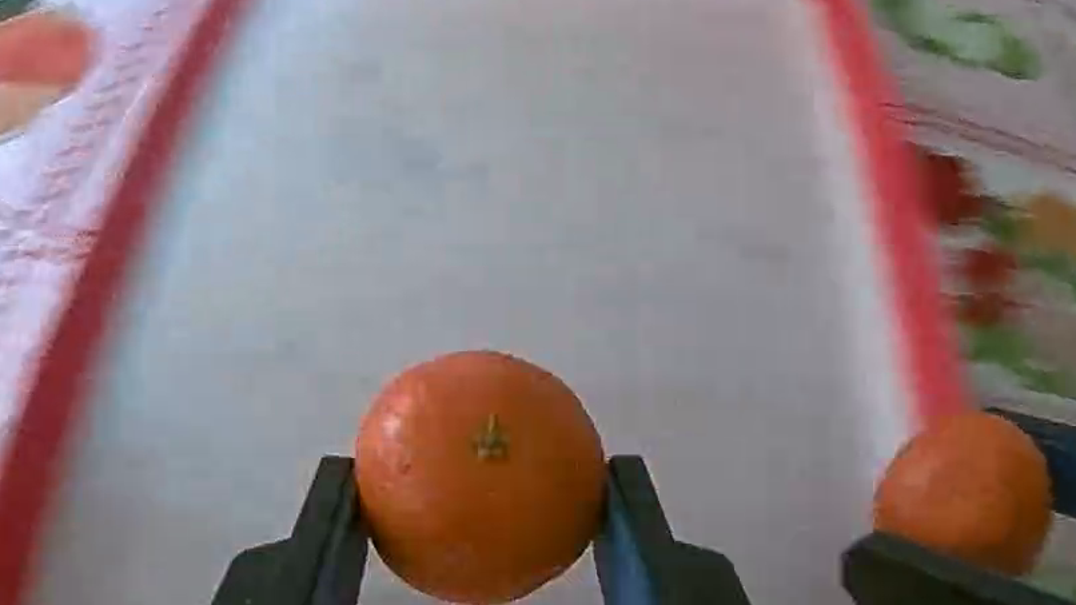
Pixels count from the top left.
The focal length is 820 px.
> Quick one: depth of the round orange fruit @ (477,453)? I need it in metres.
0.104 m.
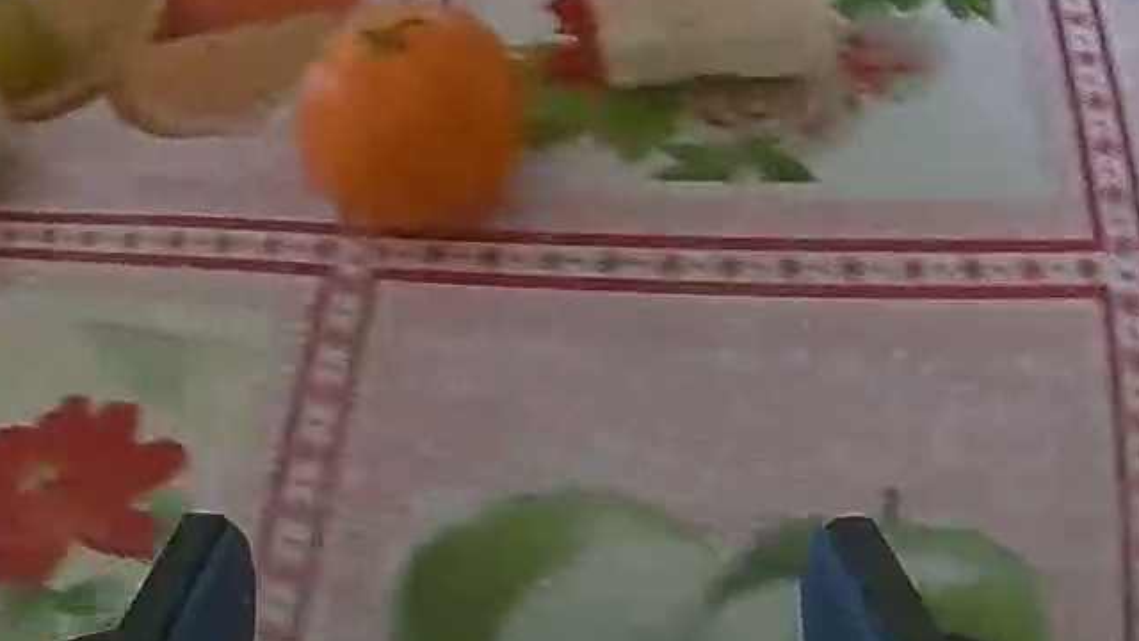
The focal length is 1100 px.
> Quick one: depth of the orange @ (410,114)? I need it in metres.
0.158 m.
